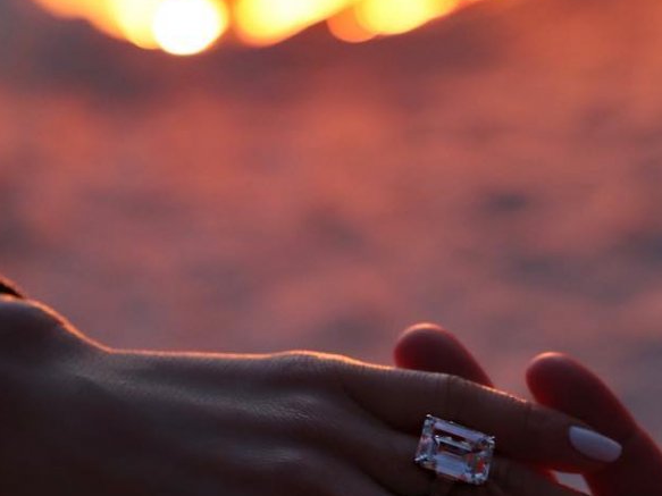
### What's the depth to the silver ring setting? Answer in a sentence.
It's roughly 38.1 centimetres from the lens.

